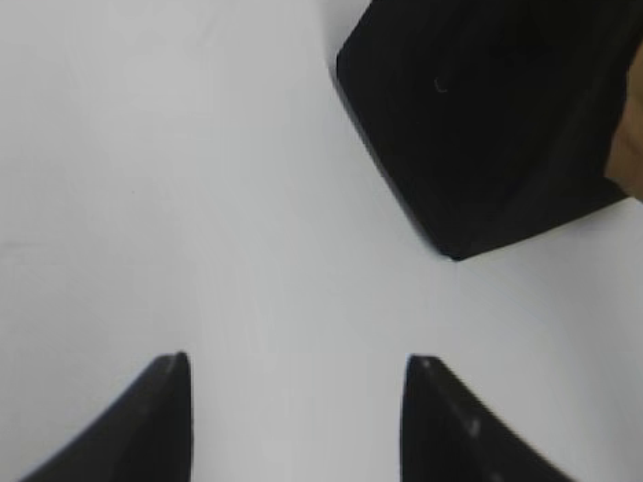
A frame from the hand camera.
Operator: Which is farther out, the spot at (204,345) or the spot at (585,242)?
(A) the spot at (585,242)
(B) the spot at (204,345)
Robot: A
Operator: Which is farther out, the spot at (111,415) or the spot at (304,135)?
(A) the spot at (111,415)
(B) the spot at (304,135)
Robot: B
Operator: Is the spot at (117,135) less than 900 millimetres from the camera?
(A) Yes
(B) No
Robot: A
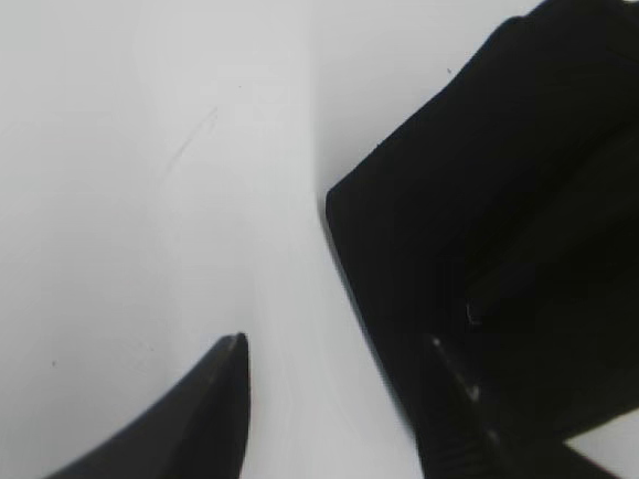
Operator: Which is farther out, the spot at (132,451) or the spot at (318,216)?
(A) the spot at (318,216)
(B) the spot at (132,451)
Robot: A
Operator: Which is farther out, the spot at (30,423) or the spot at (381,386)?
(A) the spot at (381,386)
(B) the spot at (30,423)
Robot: A
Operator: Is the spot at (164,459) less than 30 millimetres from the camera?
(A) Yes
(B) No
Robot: B
